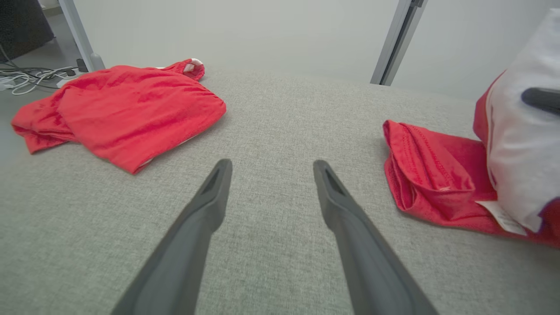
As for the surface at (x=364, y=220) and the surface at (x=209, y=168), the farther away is the surface at (x=209, y=168).
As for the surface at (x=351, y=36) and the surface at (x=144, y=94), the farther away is the surface at (x=351, y=36).
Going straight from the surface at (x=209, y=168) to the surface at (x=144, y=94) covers 125 millimetres.
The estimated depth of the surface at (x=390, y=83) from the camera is 665 millimetres.
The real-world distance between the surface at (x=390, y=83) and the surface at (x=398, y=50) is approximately 99 millimetres.
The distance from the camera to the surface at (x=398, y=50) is 605 millimetres.
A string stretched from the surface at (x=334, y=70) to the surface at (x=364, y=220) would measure 666 millimetres.
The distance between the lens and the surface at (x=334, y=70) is 660 millimetres.
